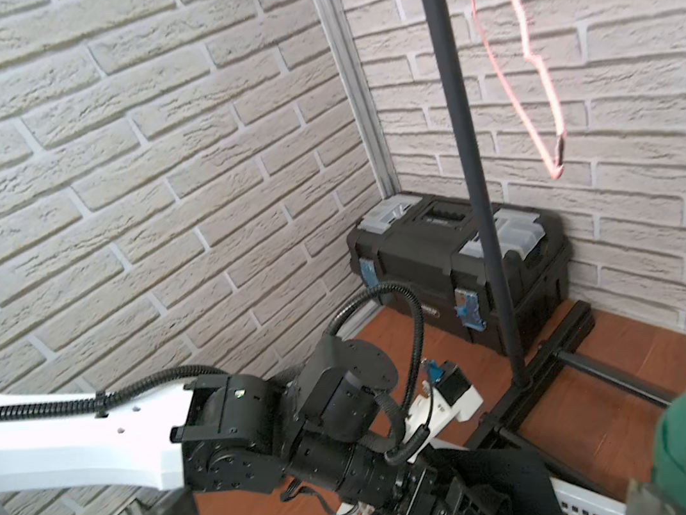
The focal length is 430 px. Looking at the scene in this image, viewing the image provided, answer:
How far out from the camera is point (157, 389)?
0.39m

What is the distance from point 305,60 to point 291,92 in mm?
67

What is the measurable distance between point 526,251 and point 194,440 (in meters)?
0.52

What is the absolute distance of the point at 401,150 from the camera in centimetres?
95.4

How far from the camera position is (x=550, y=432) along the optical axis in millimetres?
574

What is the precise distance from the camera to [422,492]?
0.37 meters

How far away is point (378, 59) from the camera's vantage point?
863 mm

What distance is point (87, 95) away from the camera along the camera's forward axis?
0.69 meters

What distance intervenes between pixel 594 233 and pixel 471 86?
30.1 cm

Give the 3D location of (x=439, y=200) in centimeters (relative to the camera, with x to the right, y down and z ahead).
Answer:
(20.4, -11.1, 87.4)

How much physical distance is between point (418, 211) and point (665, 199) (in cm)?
44.4

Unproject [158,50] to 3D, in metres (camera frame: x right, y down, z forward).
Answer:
(-0.273, -0.296, 0.727)

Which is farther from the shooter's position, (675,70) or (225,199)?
(225,199)

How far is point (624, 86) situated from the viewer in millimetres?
499

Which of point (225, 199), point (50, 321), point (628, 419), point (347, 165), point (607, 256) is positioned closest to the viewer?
point (628, 419)

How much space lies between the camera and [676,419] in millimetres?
105

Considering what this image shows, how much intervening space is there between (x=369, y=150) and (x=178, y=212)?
42.2 centimetres

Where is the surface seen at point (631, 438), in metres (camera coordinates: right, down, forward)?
(0.385, 0.226, 0.515)

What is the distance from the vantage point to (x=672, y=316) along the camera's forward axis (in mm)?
607

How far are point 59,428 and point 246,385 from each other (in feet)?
0.42

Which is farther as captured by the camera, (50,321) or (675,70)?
(50,321)

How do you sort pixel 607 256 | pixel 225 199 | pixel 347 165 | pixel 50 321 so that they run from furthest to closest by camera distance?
pixel 347 165 > pixel 225 199 > pixel 50 321 > pixel 607 256

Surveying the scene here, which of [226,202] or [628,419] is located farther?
[226,202]
